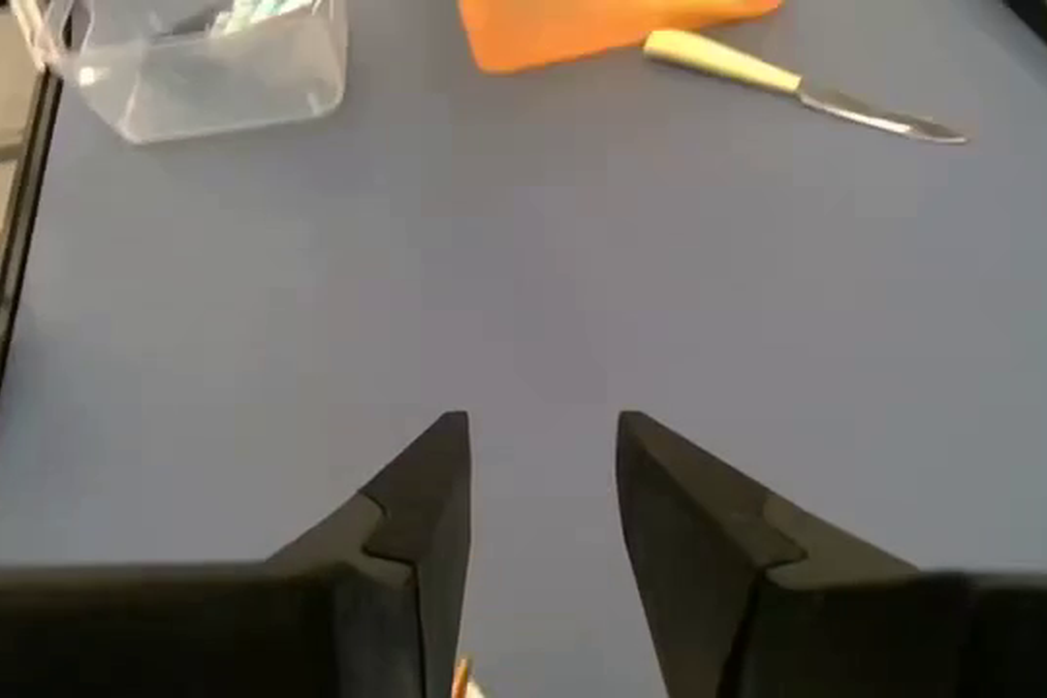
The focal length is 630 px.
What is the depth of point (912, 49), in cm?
44.3
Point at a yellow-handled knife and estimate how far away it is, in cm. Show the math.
Location: (679, 47)
Edge pixels: (649, 38), (966, 139)
Size in the image = sqrt((966 - 649)**2 + (139 - 38)**2) = 333 px
True size ~ 21.7 cm
Depth = focal length * true size / size in the image = 630 * 21.7 / 333 = 41.1 cm
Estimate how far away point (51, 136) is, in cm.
51.1
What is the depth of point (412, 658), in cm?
6.2
